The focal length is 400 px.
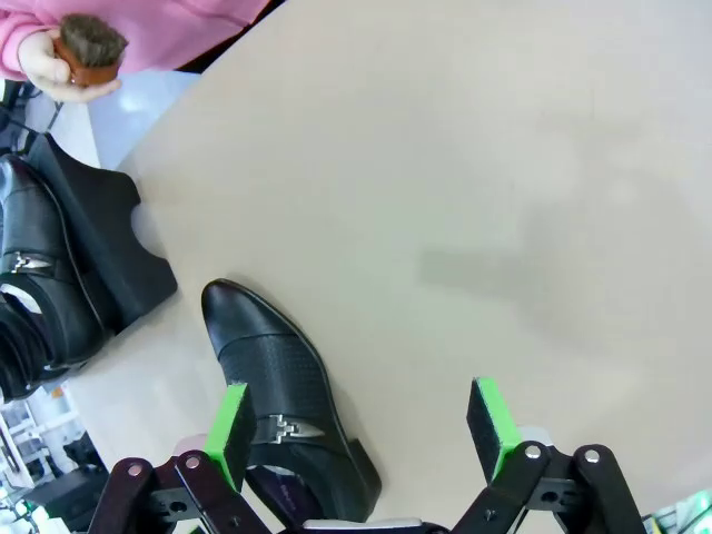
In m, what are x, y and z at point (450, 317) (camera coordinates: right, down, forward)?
(0.075, 0.033, 0.315)

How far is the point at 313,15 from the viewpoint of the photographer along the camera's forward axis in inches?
12.34

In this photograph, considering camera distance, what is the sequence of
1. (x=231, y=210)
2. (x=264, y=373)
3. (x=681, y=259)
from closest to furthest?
(x=681, y=259) < (x=264, y=373) < (x=231, y=210)

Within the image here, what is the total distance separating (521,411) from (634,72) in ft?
0.931

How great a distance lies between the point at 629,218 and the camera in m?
0.245

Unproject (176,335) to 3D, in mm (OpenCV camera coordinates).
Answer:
(-216, 71, 450)

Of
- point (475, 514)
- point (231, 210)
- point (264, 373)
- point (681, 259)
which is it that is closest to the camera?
point (475, 514)

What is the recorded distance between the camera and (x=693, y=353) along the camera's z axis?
23.5cm

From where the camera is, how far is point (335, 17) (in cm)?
30.6

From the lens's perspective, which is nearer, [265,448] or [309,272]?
[265,448]

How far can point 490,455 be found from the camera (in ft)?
0.342

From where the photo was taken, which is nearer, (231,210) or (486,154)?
(486,154)

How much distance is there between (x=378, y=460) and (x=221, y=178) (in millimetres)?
318

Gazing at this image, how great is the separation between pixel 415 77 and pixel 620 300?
23.4cm

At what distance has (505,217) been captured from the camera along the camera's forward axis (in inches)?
11.18

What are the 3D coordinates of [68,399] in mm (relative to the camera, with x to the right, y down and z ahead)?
(-1954, 838, 2163)

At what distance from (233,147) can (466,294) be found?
0.258 m

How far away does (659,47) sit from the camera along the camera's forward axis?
0.206 metres

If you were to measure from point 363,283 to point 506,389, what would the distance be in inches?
5.88

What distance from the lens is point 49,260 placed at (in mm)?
331

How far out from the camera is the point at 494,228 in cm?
28.8

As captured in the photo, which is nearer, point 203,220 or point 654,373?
point 654,373

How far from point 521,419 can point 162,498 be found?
0.970ft
